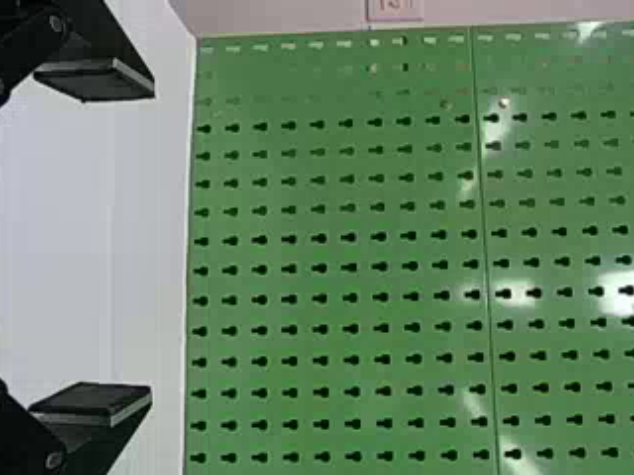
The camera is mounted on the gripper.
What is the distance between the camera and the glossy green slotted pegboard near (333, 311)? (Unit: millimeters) The depth is 647 mm.
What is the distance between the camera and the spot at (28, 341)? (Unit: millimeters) The depth is 401 mm.
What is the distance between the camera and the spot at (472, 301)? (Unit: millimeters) The depth is 623 mm.
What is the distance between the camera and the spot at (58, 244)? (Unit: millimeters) The depth is 436 mm.
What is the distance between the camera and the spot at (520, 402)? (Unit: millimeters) The depth is 594 mm.
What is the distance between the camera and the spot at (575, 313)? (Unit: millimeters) The depth is 602 mm.
